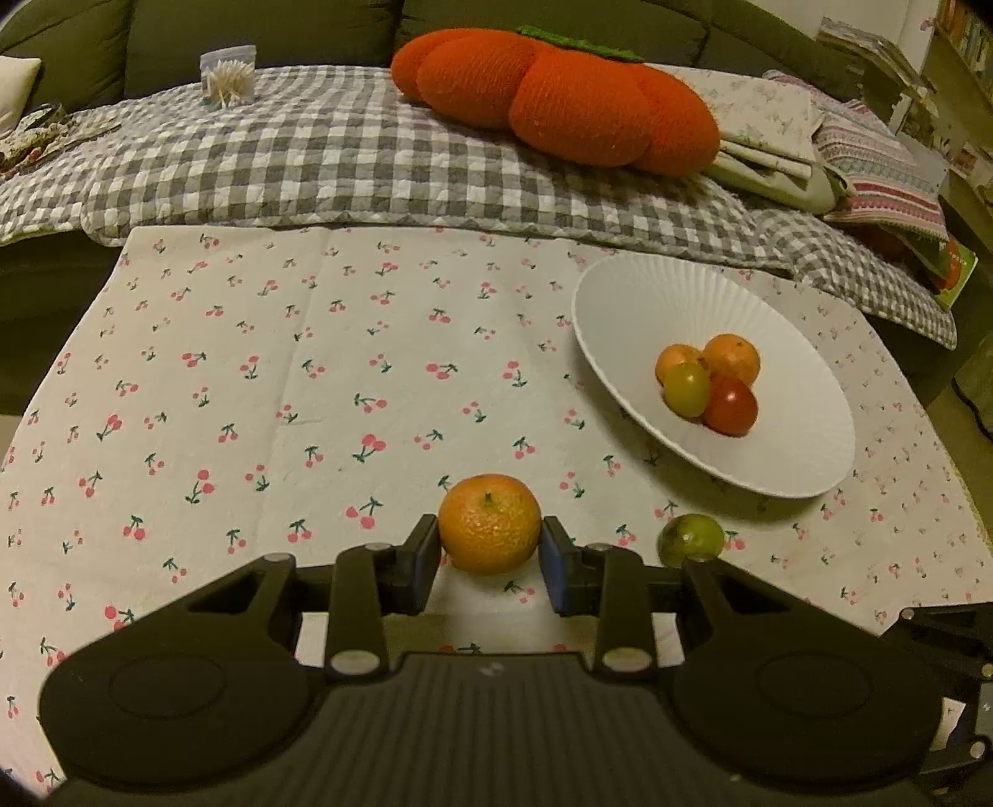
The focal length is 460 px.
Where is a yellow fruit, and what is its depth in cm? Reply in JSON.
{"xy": [488, 516], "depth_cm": 13.8}
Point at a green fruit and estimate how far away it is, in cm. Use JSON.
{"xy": [691, 536], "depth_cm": 19.4}
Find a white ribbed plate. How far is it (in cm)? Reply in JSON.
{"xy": [632, 303], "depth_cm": 29.9}
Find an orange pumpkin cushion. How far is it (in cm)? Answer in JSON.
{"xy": [574, 105], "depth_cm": 31.6}
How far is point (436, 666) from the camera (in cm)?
6.1
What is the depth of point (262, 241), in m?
0.317
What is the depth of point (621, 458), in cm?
24.2
